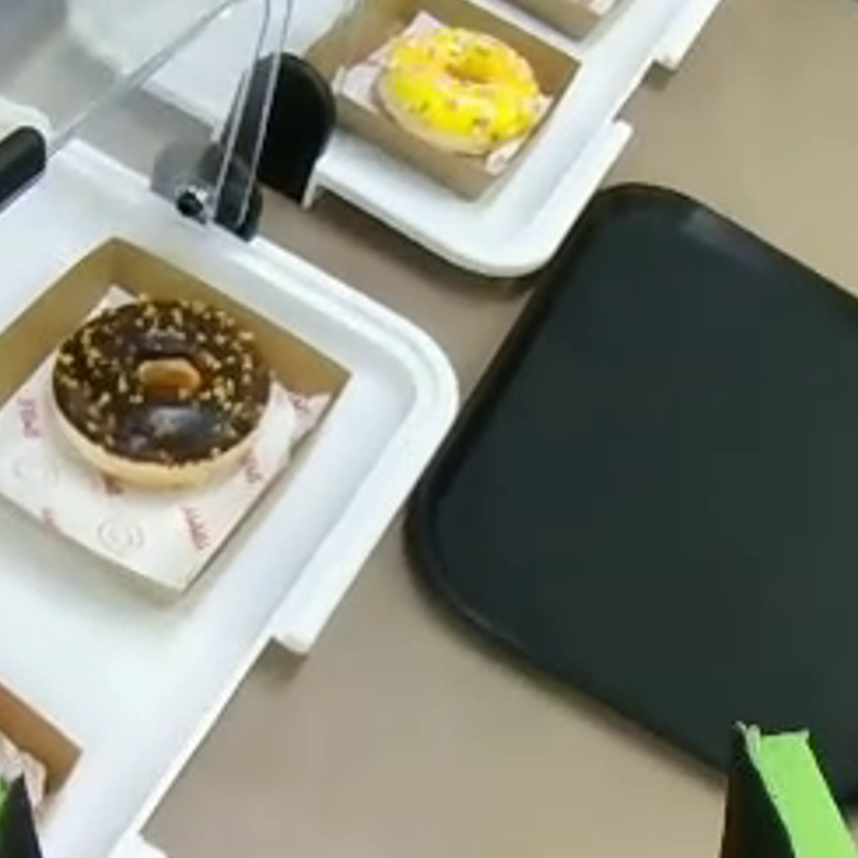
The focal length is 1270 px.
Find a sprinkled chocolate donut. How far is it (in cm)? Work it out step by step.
Location: (159, 383)
Opposite edges: (54, 392), (267, 392)
Size in pixels = 267 - 54 = 213 px
Physical size ≈ 9.0 cm
Distance from the camera = focal length × physical size / size in pixels = 1270 × 9.0 / 213 = 53.7 cm
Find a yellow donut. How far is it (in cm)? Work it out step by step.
Location: (457, 85)
Opposite edges: (387, 72), (540, 110)
Size in pixels = √((540 - 387)² + (110 - 72)²) = 158 px
Physical size ≈ 9.1 cm
Distance from the camera = focal length × physical size / size in pixels = 1270 × 9.1 / 158 = 73.1 cm
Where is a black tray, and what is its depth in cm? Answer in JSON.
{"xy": [688, 499], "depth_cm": 60.6}
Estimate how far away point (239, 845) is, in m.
0.45
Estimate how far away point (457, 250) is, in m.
0.64
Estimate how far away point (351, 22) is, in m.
0.72
